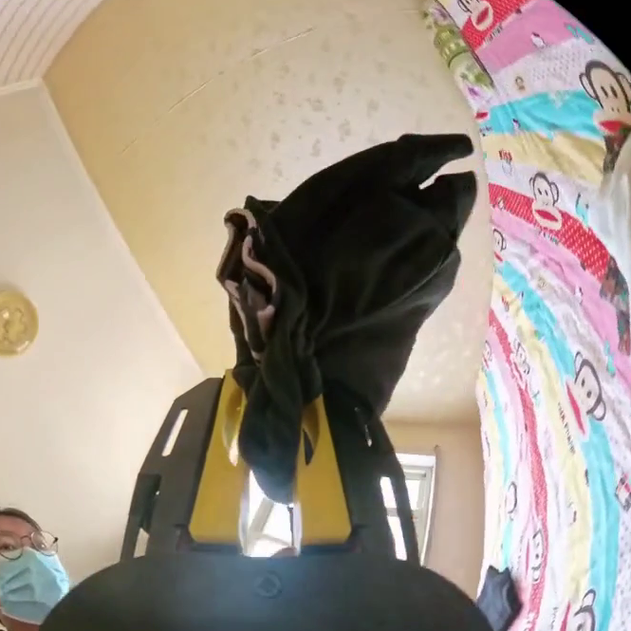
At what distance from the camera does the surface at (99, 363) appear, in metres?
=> 1.40 meters
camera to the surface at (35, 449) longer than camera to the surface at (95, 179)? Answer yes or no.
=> No
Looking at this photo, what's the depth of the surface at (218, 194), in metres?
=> 1.44 meters
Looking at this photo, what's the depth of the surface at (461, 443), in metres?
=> 1.65 meters
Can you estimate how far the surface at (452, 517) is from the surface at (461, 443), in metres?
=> 0.56 meters
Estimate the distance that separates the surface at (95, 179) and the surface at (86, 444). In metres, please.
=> 1.97 meters
